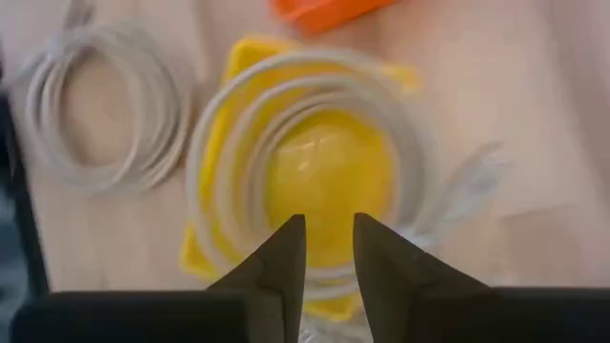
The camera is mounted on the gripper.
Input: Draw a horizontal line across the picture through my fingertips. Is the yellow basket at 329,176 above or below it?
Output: above
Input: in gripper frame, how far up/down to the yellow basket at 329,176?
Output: 26 millimetres down
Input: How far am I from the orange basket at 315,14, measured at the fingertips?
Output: approx. 172 millimetres
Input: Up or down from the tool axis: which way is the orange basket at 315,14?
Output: up
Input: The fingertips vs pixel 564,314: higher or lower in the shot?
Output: higher
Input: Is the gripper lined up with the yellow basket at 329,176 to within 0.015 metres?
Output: nope
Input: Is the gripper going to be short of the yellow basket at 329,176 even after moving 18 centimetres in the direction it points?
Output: nope
